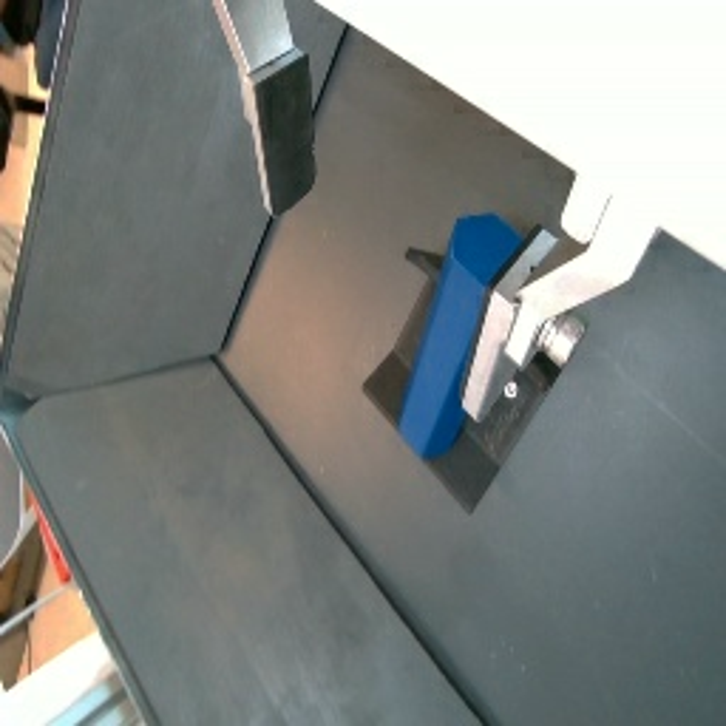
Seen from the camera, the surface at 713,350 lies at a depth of 293 mm.
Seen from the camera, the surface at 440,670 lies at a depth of 405 mm.
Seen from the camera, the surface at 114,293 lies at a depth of 467 mm.
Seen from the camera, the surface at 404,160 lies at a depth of 389 mm.
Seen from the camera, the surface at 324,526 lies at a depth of 446 mm.
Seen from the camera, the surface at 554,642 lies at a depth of 357 mm.
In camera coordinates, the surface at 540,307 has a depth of 110 mm.
